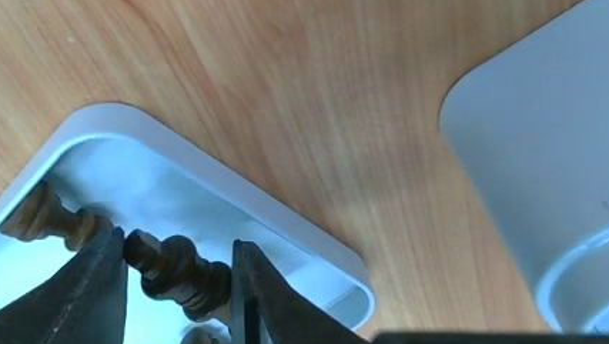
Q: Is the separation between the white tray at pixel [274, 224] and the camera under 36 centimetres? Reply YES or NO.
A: YES
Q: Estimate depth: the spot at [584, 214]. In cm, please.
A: 10.7 centimetres
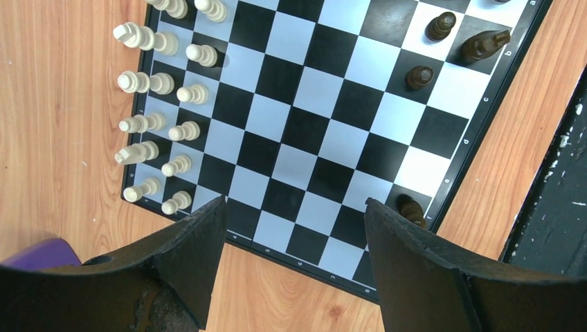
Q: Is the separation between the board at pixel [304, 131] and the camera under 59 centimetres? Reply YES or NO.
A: YES
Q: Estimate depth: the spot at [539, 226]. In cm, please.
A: 23.5 centimetres
